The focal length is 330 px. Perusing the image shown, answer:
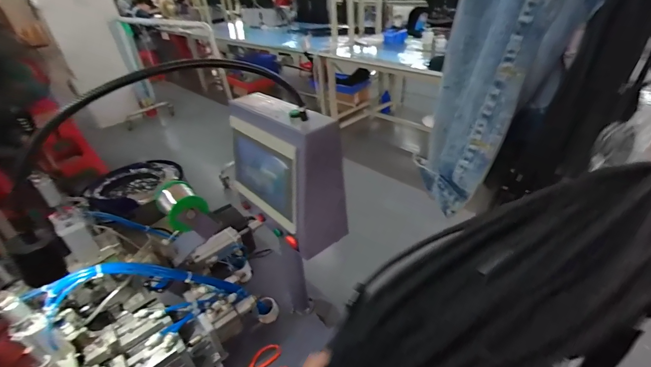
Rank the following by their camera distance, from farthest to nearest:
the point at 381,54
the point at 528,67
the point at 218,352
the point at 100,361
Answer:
the point at 381,54 → the point at 218,352 → the point at 100,361 → the point at 528,67

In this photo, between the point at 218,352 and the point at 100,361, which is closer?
the point at 100,361

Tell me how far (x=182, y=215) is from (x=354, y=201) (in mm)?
358

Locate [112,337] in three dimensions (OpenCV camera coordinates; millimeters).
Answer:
(-350, 253, 538)

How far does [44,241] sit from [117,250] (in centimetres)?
21.5

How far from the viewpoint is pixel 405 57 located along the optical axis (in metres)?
2.305

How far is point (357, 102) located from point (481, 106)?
2.485 meters

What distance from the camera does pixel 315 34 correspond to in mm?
2560

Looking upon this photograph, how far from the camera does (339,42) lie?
8.094ft

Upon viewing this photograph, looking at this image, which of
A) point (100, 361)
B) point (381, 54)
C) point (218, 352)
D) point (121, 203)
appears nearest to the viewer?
point (100, 361)

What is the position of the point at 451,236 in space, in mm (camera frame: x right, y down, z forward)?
(77, 33, 200)

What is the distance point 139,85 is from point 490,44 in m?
2.700

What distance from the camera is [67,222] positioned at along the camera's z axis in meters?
0.506

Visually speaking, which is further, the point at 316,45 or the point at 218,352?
the point at 316,45

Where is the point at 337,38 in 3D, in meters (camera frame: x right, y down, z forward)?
(0.091, -1.094, 2.464)

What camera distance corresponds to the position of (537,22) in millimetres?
427

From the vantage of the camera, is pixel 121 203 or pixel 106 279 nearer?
pixel 106 279

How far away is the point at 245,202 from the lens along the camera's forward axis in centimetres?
63.1

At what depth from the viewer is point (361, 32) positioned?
2.685m

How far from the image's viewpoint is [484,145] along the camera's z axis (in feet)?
1.618

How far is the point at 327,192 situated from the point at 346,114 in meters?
2.166

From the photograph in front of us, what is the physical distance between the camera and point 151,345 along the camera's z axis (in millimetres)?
526

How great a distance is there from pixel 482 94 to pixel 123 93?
2.637 m
